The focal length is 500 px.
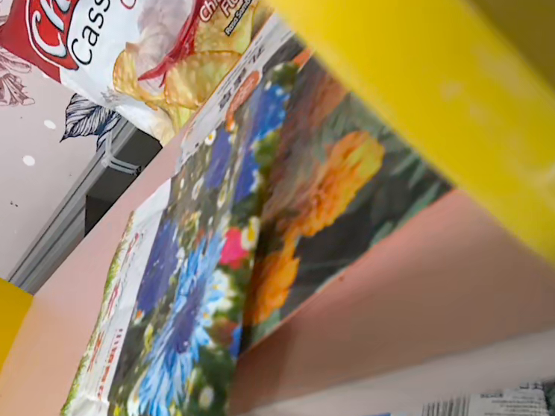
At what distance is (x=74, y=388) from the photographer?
0.211 metres

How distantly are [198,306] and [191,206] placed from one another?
0.059 m

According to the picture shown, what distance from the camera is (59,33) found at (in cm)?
33.6

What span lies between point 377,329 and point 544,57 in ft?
0.187

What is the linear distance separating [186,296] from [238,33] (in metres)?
0.210

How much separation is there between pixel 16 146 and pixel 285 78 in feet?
1.619

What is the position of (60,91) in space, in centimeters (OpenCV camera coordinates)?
(-22.6, -11.6, 49.9)

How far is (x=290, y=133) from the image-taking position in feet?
0.569

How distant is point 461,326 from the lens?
0.091m

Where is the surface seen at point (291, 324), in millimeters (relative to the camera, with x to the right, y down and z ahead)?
(2, 26, 124)

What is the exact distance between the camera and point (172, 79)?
0.313 metres

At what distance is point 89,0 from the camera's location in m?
0.322

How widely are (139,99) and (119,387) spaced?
21.8 centimetres

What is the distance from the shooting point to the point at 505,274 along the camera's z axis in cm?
9.1

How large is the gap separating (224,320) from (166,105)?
0.234 m

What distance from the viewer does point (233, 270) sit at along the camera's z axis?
0.127 m

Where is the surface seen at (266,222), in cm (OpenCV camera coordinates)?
(-0.4, 0.4, 14.8)

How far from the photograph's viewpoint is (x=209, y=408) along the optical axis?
0.112 meters
